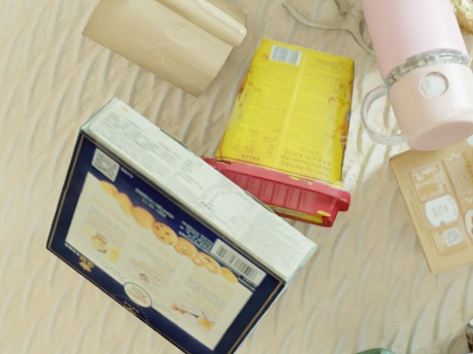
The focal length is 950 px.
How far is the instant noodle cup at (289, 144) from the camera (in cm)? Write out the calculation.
Opposite edges: (280, 42), (281, 216)
True size ≈ 13.6 cm
Size in the image = √((281 - 280)² + (216 - 42)²) = 174 px
Depth = focal length · true size / size in the image = 950 · 13.6 / 174 = 74.3 cm
